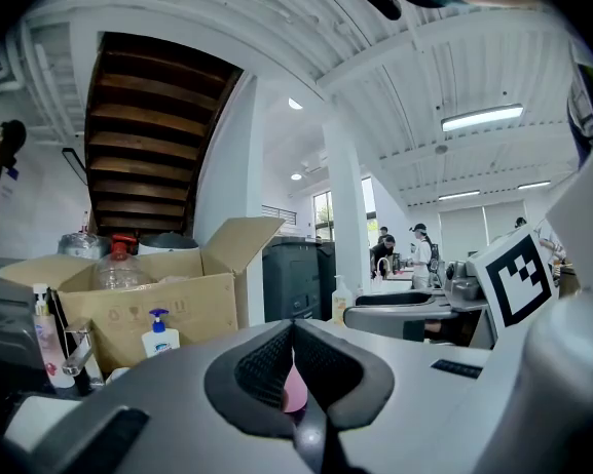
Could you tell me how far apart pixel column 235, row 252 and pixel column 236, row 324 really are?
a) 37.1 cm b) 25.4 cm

b)

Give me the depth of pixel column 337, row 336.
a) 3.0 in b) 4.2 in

a)

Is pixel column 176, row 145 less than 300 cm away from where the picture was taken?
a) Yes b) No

a)

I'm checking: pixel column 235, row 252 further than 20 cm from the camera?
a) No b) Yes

b)

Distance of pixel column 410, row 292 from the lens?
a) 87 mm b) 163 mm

b)

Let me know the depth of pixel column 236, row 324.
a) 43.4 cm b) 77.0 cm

a)

